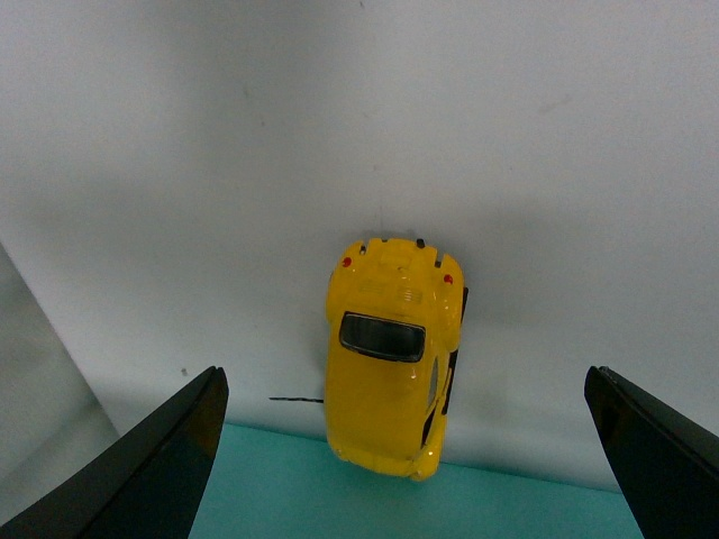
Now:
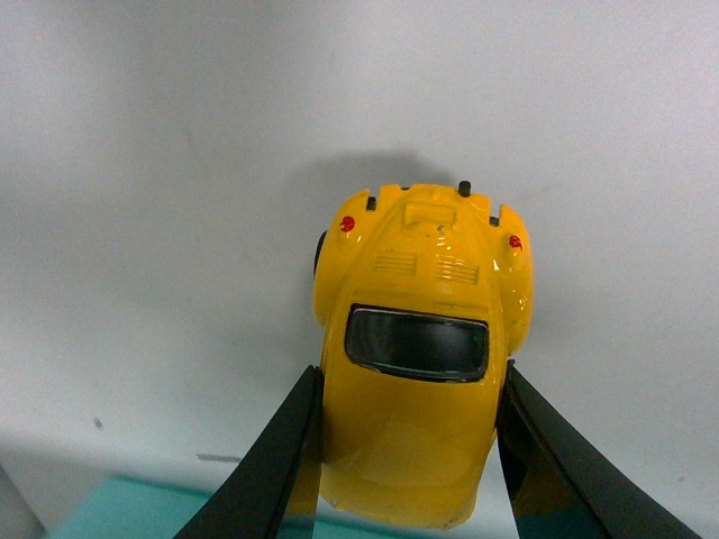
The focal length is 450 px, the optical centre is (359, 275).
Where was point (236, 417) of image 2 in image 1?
[295, 349]
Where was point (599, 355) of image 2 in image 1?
[650, 257]
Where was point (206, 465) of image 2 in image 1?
[270, 404]
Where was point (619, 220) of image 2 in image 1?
[663, 106]
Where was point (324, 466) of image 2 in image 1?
moved
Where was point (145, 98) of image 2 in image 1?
[201, 38]
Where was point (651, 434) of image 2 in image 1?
[712, 342]
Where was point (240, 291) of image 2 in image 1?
[294, 219]
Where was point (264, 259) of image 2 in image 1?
[314, 185]
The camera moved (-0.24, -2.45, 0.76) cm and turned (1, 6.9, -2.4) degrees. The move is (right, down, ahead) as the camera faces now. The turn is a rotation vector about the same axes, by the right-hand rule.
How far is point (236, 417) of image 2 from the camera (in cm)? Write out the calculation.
Match in image 1: (295, 349)
Lens distortion: small
Without the rotation = (295, 349) rotated by (-1, -6.9, 2.4) degrees = (235, 355)
Shift in y = 355 - 417 = -62 px
Pixels from centre = 355 - 275 = 80 px
Depth = (focal length * move down - pixels from centre * move ahead) / shift = (450 * (-2.45) - 80 * 0.76) / (-62) = (-1102.5 - 60.8) / (-62) = -1163.3 / (-62) = 18.8 cm
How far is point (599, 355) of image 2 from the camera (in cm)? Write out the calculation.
Match in image 1: (650, 257)
Lens distortion: small
Without the rotation = (650, 257) rotated by (-1, -6.9, 2.4) degrees = (579, 276)
Shift in y = 276 - 355 = -79 px
Pixels from centre = 276 - 275 = 1 px
Depth = (focal length * move down - pixels from centre * move ahead) / shift = (450 * (-2.45) - 1 * 0.76) / (-79) = (-1102.5 - 0.76) / (-79) = -1103.26 / (-79) = 14.0 cm
